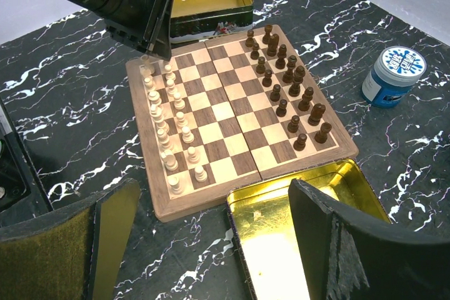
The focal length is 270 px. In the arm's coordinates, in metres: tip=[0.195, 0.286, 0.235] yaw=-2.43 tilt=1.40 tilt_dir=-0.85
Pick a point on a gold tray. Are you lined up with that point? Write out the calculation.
Gold tray: at (257, 201)
Spot straight below the gripper: (228, 255)
Gap right in the image ≈ 0.042 m
Gap up in the image ≈ 0.067 m
Image right, in the arm's axes = (cos(yaw), sin(yaw)) = (cos(-2.43), sin(-2.43)) = (-0.757, -0.653)
Image up, in the arm's axes = (-sin(yaw), cos(yaw)) = (0.653, -0.757)
Move = gap right × image right + gap up × image up = 0.042 × (-0.757, -0.653) + 0.067 × (0.653, -0.757) = (0.012, -0.078) m
Goal = tip + move = (0.195, 0.286) + (0.012, -0.078) = (0.207, 0.208) m
Distance to move = √(0.012² + (-0.078)²) = 0.079 m
Lined up (within 0.02 m)? 0.079 ≥ 0.02, so no
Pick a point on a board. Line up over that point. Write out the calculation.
Board: at (242, 143)
Spot straight below the gripper: (228, 255)
Gap right in the image ≈ 0.024 m
Gap up in the image ≈ 0.144 m
Image right, in the arm's axes = (cos(yaw), sin(yaw)) = (cos(-2.43), sin(-2.43)) = (-0.757, -0.653)
Image up, in the arm's axes = (-sin(yaw), cos(yaw)) = (0.653, -0.757)
Move = gap right × image right + gap up × image up = 0.024 × (-0.757, -0.653) + 0.144 × (0.653, -0.757) = (0.076, -0.125) m
Goal = tip + move = (0.195, 0.286) + (0.076, -0.125) = (0.271, 0.161) m
Distance to move = √(0.076² + (-0.125)²) = 0.146 m
Lined up already (within 0.02 m)? 0.146 ≥ 0.02, so no
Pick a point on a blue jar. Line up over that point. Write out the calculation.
Blue jar: at (399, 68)
Spot straight below the gripper: (228, 255)
Gap right in the image ≈ 0.251 m
Gap up in the image ≈ 0.235 m
Image right, in the arm's axes = (cos(yaw), sin(yaw)) = (cos(-2.43), sin(-2.43)) = (-0.757, -0.653)
Image up, in the arm's axes = (-sin(yaw), cos(yaw)) = (0.653, -0.757)
Move = gap right × image right + gap up × image up = 0.251 × (-0.757, -0.653) + 0.235 × (0.653, -0.757) = (-0.037, -0.342) m
Goal = tip + move = (0.195, 0.286) + (-0.037, -0.342) = (0.158, -0.056) m
Distance to move = √((-0.037)² + (-0.342)²) = 0.344 m
Lined up already (within 0.02 m)? 0.344 ≥ 0.02, so no
